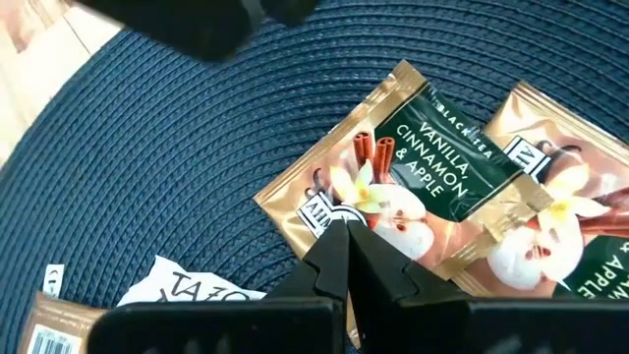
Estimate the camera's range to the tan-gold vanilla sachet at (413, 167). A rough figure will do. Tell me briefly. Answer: Somewhere near 101 millimeters.
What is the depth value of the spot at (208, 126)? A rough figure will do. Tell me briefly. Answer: Roughly 124 millimeters.
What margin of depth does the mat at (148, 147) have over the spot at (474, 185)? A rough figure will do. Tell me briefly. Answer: 33 millimeters farther.
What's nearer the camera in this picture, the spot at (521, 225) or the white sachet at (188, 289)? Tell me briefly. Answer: Going with the spot at (521, 225).
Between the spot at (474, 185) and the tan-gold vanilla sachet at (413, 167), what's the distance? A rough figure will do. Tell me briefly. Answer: 18 millimeters
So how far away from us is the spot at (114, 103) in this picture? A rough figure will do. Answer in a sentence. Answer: Its depth is about 136 millimeters.
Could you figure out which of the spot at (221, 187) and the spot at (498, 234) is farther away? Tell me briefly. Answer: The spot at (221, 187).
